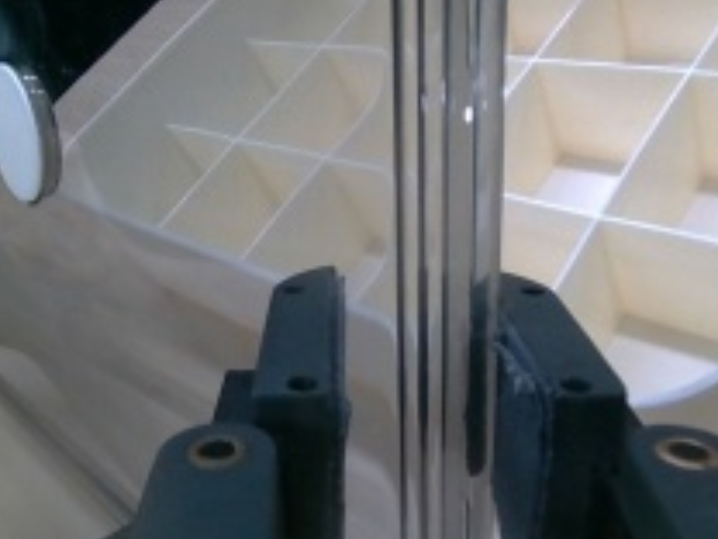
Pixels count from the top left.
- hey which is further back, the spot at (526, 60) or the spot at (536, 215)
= spot at (526, 60)
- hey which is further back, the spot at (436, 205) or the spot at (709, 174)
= spot at (709, 174)
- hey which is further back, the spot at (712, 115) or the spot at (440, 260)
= spot at (712, 115)
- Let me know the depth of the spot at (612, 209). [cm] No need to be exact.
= 22
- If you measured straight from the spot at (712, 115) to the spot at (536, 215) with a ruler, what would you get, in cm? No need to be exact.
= 7
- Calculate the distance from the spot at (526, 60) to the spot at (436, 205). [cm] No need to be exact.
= 22
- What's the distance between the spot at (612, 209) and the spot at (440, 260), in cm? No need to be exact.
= 16
